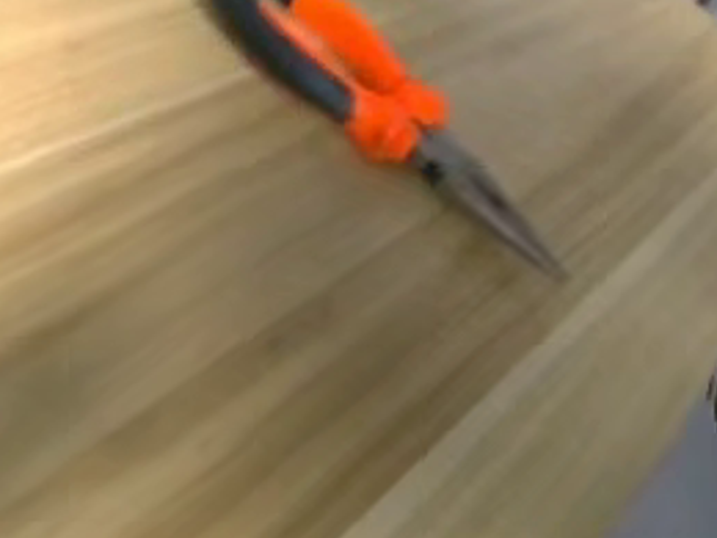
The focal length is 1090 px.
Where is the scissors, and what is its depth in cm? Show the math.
Pixel: (315, 45)
Edges: (272, 0), (541, 269)
Size in the image = √((541 − 272)² + (269 − 0)²) = 380 px
Real size ≈ 14.8 cm
Distance from the camera = focal length × real size ÷ size in the image = 1090 × 14.8 ÷ 380 = 42.5 cm
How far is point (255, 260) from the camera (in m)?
0.34
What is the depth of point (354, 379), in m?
0.33
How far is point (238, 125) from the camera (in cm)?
37.3
